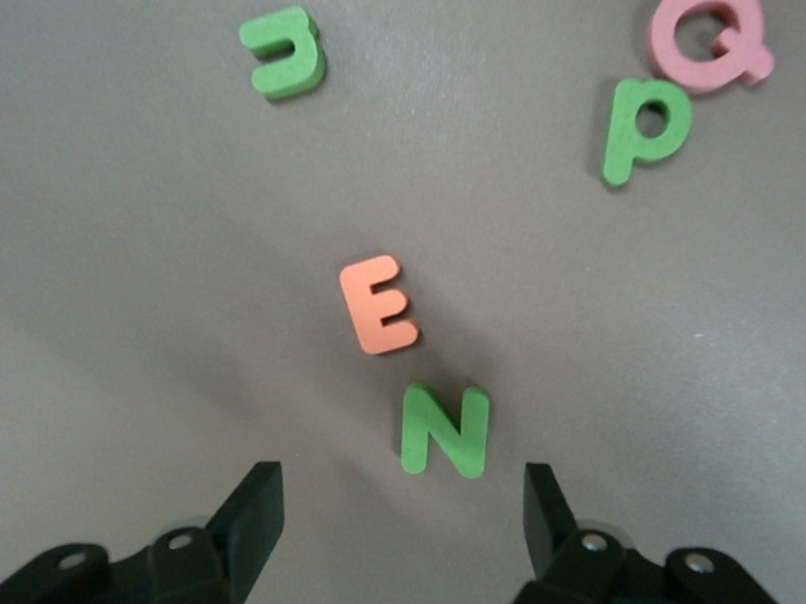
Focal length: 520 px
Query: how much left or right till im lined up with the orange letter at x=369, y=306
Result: 1.2 cm left.
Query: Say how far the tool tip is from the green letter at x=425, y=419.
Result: Around 3.0 cm, I'd say.
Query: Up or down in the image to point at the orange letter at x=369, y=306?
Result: Head up to aim at the orange letter at x=369, y=306.
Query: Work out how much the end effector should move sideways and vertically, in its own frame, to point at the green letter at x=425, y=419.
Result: To line the gripper up with the green letter at x=425, y=419 in its own frame, it should move 0.7 cm right and 2.1 cm up.
